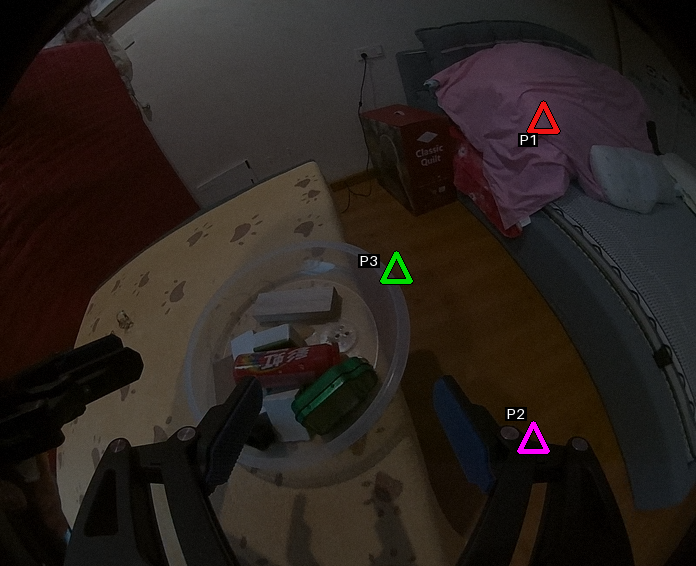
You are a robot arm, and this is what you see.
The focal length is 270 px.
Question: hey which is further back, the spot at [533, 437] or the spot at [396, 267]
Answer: spot at [396, 267]

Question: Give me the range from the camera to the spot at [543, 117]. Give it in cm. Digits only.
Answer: 54.3

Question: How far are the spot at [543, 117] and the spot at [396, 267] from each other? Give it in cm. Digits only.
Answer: 91.5

